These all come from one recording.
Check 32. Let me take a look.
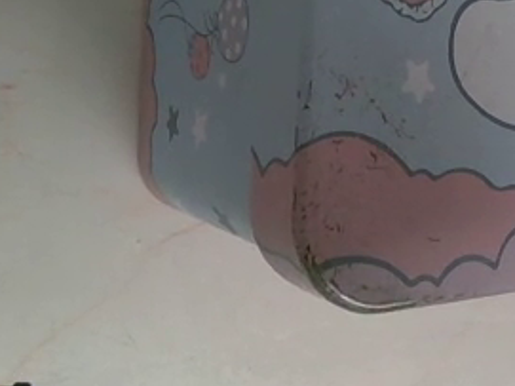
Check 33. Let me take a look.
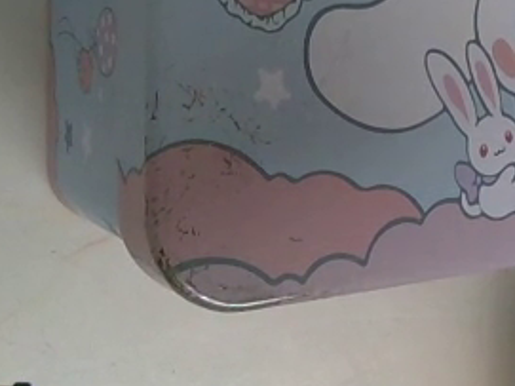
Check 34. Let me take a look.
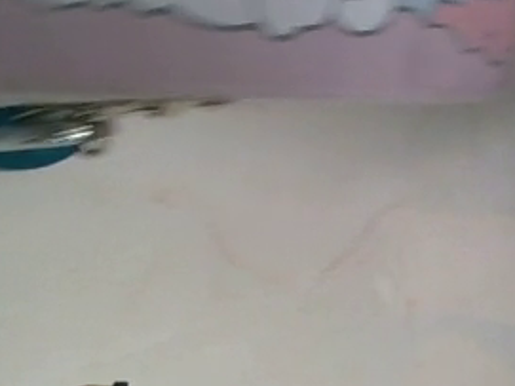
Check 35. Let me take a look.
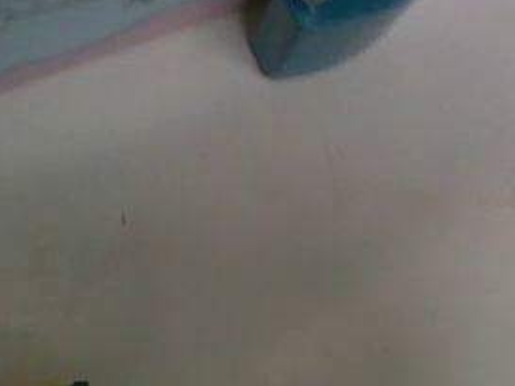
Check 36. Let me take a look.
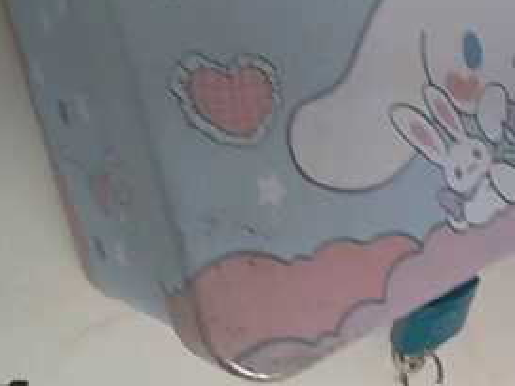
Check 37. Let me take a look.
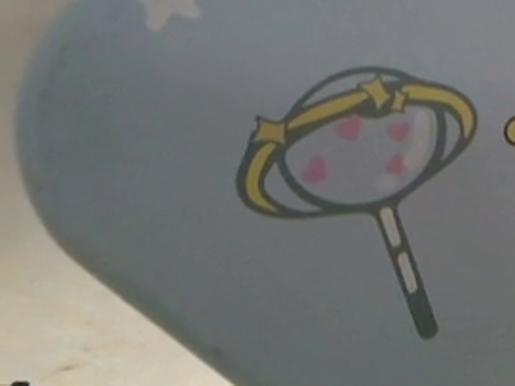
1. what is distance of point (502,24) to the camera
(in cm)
6.7 centimeters.
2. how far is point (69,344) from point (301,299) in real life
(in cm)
7.7 centimeters.
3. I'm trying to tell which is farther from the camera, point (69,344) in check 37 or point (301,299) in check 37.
Point (69,344) in check 37.
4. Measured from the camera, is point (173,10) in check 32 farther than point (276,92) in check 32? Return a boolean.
True
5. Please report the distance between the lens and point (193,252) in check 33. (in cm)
10.8 centimeters.
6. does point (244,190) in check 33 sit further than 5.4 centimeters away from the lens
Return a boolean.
True
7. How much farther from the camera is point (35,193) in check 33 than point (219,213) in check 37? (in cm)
10.4 centimeters.
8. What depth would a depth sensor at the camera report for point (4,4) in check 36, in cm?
18.0 centimeters.
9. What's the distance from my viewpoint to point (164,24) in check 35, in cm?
11.1 centimeters.
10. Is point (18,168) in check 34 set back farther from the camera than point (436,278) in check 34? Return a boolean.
False
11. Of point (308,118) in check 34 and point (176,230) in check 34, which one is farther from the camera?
Point (308,118) in check 34.
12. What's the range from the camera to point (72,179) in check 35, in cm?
11.1 centimeters.
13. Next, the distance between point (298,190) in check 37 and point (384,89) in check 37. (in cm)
1.2 centimeters.
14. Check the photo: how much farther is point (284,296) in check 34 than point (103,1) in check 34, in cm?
12.4 centimeters.
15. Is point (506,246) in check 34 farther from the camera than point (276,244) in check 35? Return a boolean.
True
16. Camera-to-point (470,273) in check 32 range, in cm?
11.1 centimeters.
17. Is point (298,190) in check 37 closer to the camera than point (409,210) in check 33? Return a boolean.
True
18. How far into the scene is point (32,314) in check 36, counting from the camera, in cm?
18.7 centimeters.
